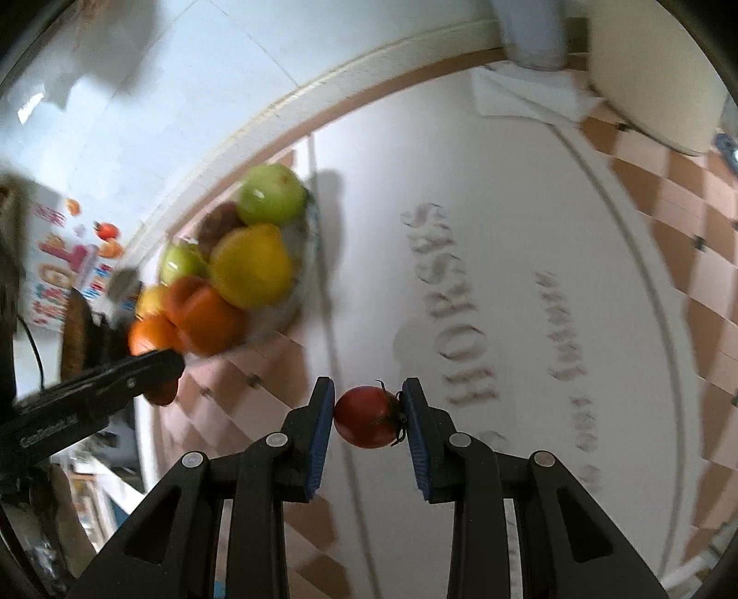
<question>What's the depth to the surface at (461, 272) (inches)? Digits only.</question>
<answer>6.8</answer>
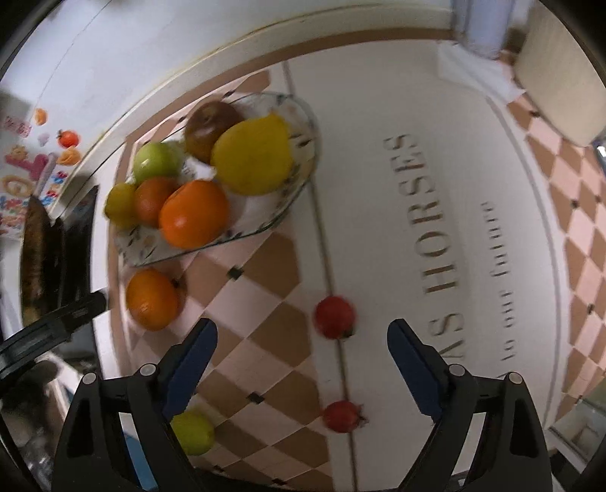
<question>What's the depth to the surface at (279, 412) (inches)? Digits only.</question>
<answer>7.0</answer>
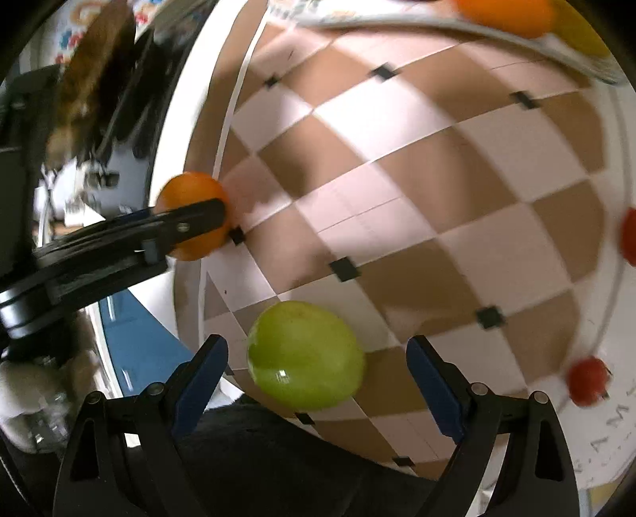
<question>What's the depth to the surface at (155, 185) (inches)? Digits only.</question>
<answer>8.9</answer>
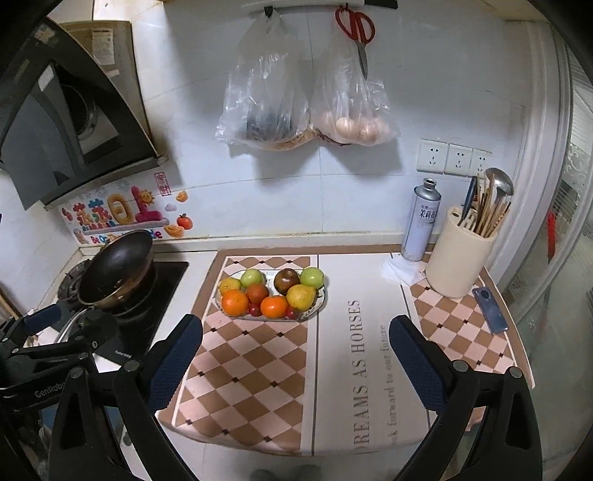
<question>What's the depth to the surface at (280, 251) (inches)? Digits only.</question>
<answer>27.7</answer>
